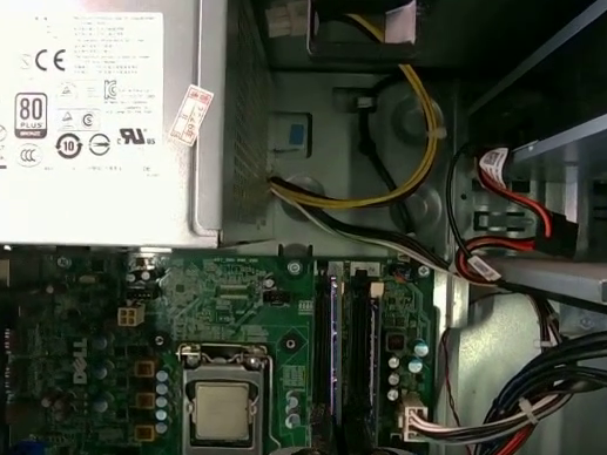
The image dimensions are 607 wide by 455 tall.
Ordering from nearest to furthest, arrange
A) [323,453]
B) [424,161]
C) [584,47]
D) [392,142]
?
1. [323,453]
2. [584,47]
3. [424,161]
4. [392,142]

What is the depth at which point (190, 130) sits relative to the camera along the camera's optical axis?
12.3 centimetres

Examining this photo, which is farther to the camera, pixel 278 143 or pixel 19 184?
pixel 278 143

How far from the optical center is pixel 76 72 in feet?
0.407

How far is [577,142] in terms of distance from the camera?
6.31 inches

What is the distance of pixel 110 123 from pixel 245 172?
0.177 ft

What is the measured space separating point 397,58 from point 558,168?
0.134 metres

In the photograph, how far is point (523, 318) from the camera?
27.4 cm

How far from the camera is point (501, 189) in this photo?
202mm

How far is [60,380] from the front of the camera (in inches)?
10.47

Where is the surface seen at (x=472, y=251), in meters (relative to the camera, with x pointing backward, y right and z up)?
(-0.232, 0.085, -0.012)

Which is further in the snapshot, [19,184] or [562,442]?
[562,442]

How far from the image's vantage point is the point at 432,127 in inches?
8.39

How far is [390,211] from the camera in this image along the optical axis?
10.70 inches

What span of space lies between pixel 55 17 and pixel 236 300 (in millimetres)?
173

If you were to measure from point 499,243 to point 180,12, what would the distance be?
168 millimetres

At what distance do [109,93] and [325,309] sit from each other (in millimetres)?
168

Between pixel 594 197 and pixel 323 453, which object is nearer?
pixel 323 453

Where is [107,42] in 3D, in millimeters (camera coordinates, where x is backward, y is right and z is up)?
(-124, -52, 49)

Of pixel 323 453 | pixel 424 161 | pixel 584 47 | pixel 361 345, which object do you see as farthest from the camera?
pixel 361 345

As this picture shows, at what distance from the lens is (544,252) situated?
0.188 meters

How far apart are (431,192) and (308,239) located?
7.7 cm

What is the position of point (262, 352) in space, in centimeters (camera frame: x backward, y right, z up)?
(-26.2, -2.3, -7.1)
